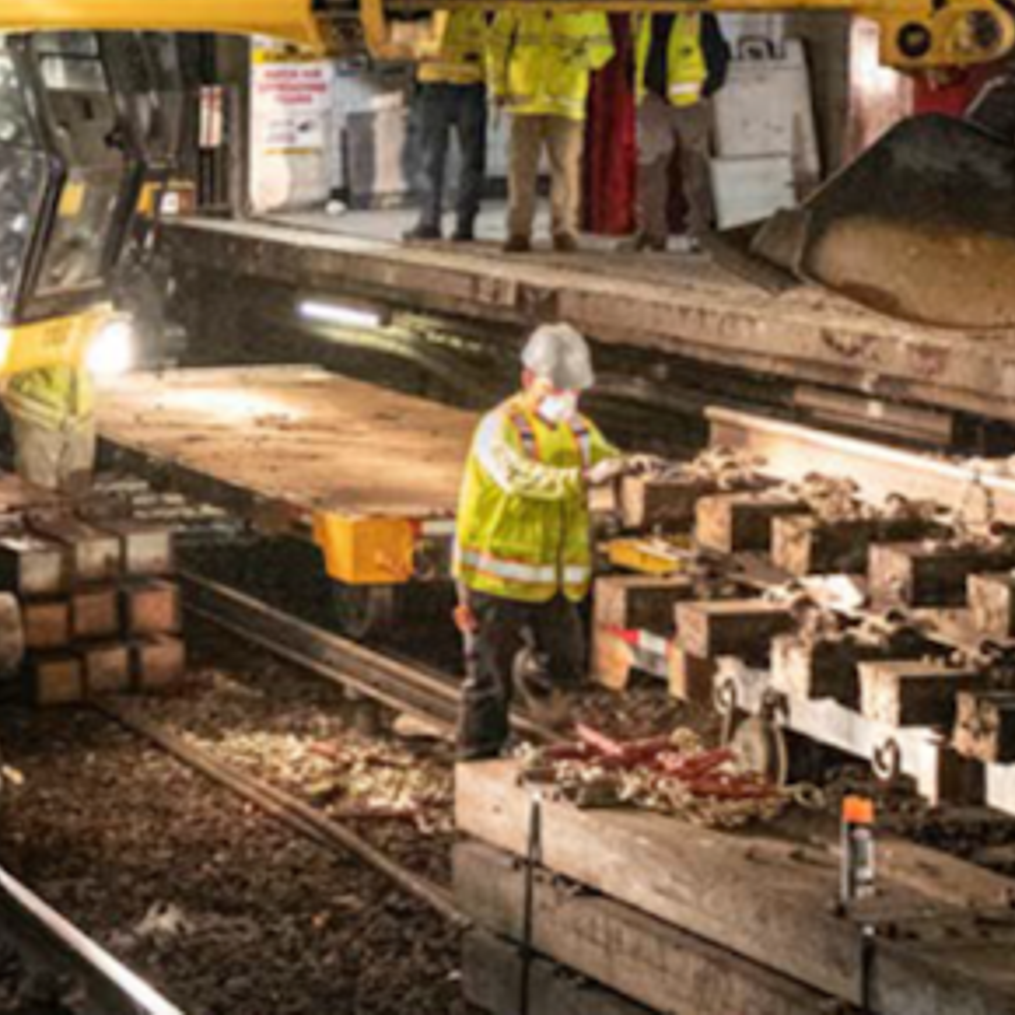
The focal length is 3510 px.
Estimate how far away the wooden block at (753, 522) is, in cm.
1128.9
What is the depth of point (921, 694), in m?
9.633
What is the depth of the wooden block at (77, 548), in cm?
1382.8
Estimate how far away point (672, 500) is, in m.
12.031
